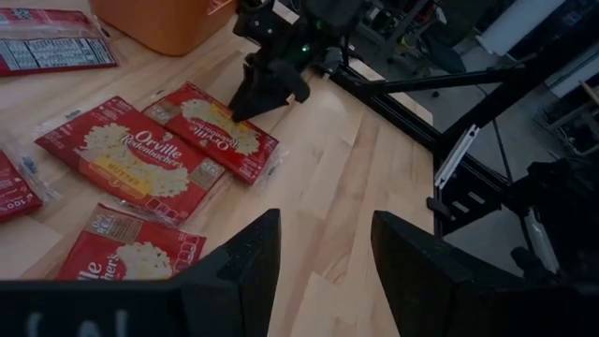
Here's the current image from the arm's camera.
Q1. Relative to the surface at column 121, row 229, how far back does the surface at column 350, row 143 sit (centimetres)?
A1. 28.9 centimeters

Q2. Is it more than 18 centimeters from the camera to the tub at column 168, row 22? Return a boolean.
A2. true

Q3. So how far away from us is the surface at column 573, row 42 in this picture (centimetres)?
A3. 50.1 centimeters

Q4. Check whether the distance from the camera to the surface at column 378, row 28 exceeds 200 centimeters. Return a boolean.
A4. true

Q5. checking depth order, the surface at column 269, row 264 or the surface at column 368, row 207 nearer the camera?
A5. the surface at column 269, row 264

Q6. Is the separation between the surface at column 327, row 128 and the camera under 100 centimeters? Return a boolean.
A6. true

Q7. What's the spatial distance between the surface at column 573, row 42 and the tub at column 168, row 22 (centimetres)?
A7. 64.1 centimeters

